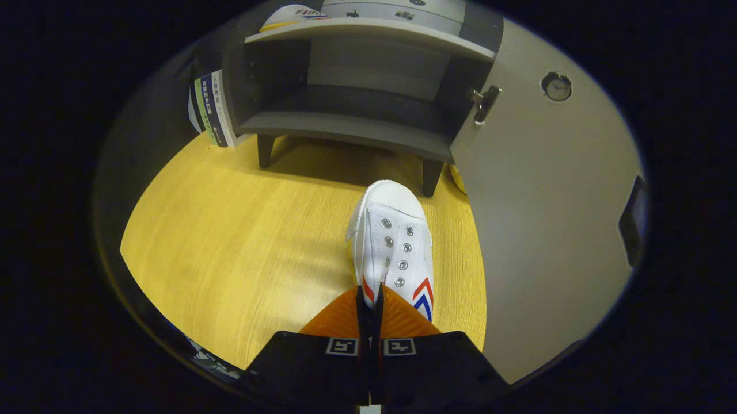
Q1. Report the depth value at the spot at <295, 127>.
(1) 18.8 cm
(2) 8.7 cm
(3) 40.5 cm
(4) 87.4 cm
A1. (1)

Q2. Please give distance of the spot at <300, 336> from the spot at <390, 160>.
(1) 56.5 cm
(2) 32.8 cm
A2. (2)

Q3. Checking: how far is the spot at <390, 160> from my camera right now?
(1) 99.0 cm
(2) 171.2 cm
(3) 33.1 cm
(4) 57.3 cm
A3. (3)

Q4. Along the viewing direction, how far away is the spot at <317, 148>?
(1) 32.9 cm
(2) 57.8 cm
A4. (1)

Q5. How distant is the spot at <295, 127> from the spot at <398, 161>?
(1) 19.9 cm
(2) 11.2 cm
A5. (1)

Q6. depth check: the spot at <300, 336> vs the spot at <374, 176>, which is farther
(1) the spot at <300, 336>
(2) the spot at <374, 176>
A6. (2)

